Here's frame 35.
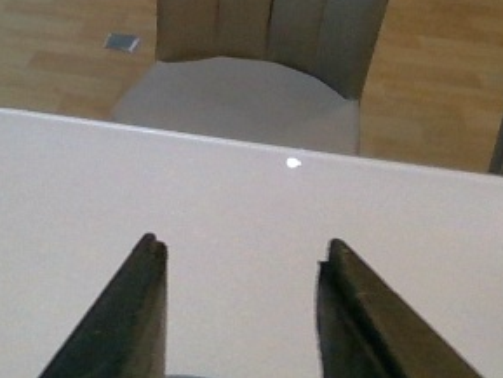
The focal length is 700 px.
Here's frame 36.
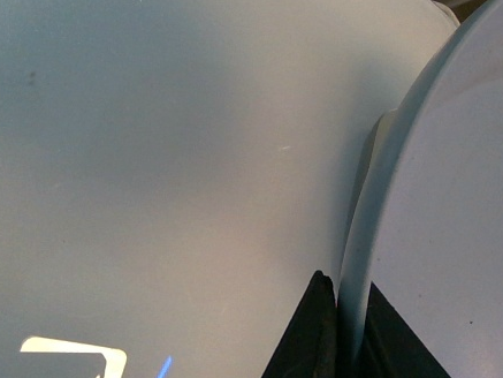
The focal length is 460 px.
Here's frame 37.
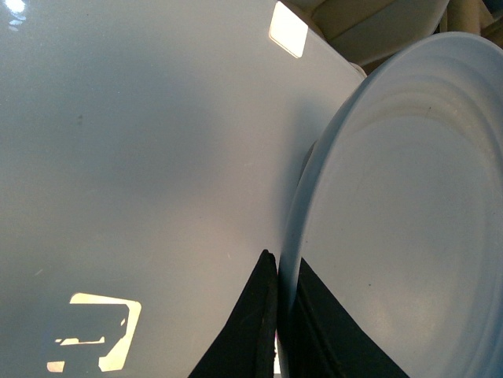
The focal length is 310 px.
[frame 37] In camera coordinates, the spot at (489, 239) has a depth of 17.8 centimeters.
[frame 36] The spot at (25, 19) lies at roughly 36.8 centimeters from the camera.
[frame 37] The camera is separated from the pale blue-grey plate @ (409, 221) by 14.5 centimeters.
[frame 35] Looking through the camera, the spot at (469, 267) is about 66.3 centimeters away.
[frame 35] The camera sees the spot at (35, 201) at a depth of 67.3 centimeters.
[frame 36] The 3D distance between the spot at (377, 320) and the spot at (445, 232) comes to 5.3 centimeters.
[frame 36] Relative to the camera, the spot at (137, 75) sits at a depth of 40.9 centimeters.
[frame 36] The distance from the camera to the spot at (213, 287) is 42.1 centimeters.
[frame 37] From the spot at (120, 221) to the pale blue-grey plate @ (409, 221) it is 31.3 centimeters.
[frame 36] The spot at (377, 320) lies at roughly 7.9 centimeters from the camera.
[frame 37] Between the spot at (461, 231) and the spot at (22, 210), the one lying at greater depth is the spot at (22, 210).
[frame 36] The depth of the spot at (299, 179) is 48.5 centimeters.
